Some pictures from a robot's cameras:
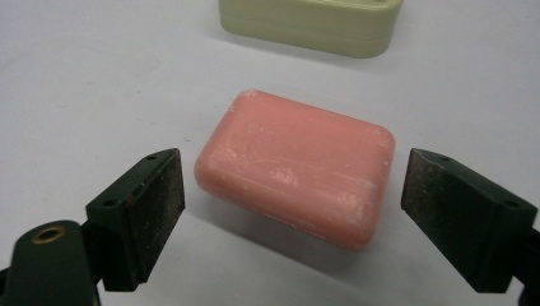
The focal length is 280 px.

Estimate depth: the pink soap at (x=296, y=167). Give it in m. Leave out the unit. 0.112
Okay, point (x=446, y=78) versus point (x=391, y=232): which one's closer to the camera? point (x=391, y=232)
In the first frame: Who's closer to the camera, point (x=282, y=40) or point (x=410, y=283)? point (x=410, y=283)
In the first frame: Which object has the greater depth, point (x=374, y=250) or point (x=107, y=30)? point (x=107, y=30)
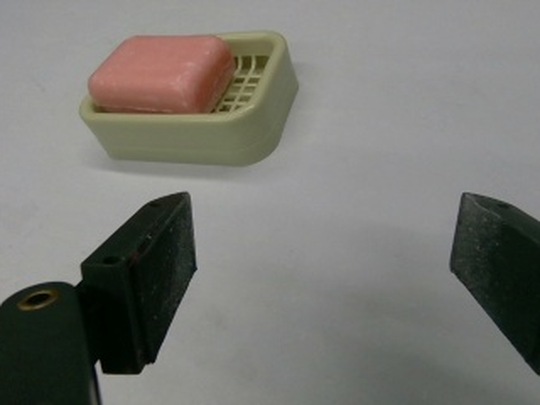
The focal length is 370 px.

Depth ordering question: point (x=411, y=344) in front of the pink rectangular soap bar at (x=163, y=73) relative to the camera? yep
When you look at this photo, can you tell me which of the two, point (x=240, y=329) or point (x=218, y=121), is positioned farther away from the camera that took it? point (x=218, y=121)
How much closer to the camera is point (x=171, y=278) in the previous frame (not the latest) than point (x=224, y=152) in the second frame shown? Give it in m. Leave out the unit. 0.087
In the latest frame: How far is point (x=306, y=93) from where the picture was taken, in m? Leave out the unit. 0.237
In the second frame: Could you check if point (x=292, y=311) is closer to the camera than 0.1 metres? nope
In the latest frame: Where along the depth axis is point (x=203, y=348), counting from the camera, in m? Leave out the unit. 0.157
